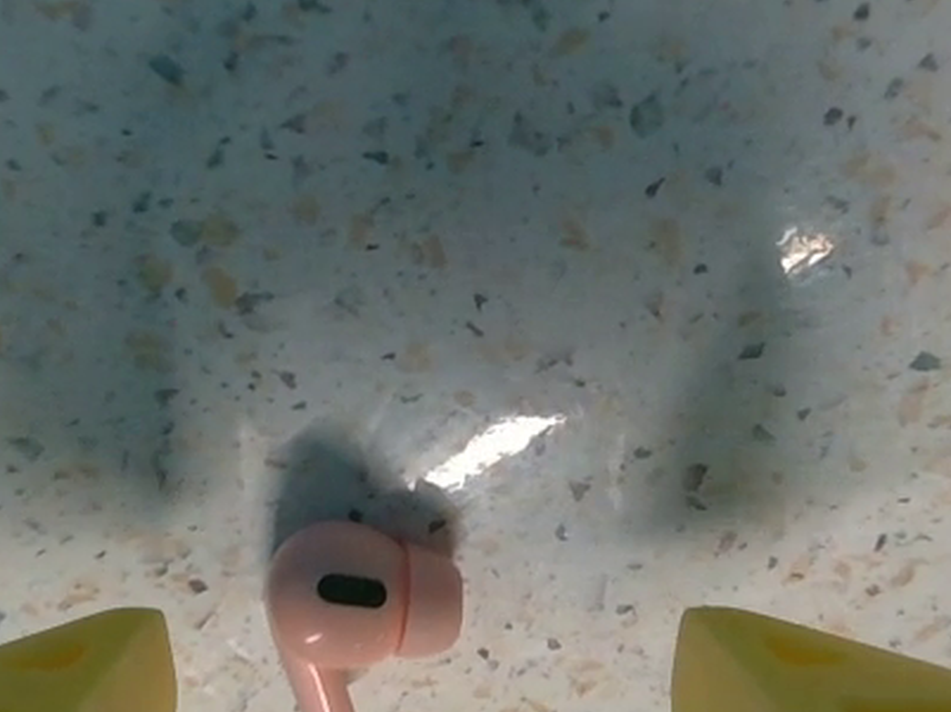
Pointing the fingers straight at the stronger pink earbud at column 361, row 596 calls for a shift of 0.6 cm to the left and 0.4 cm up.
The stronger pink earbud at column 361, row 596 lies at roughly 9.4 cm from the camera.
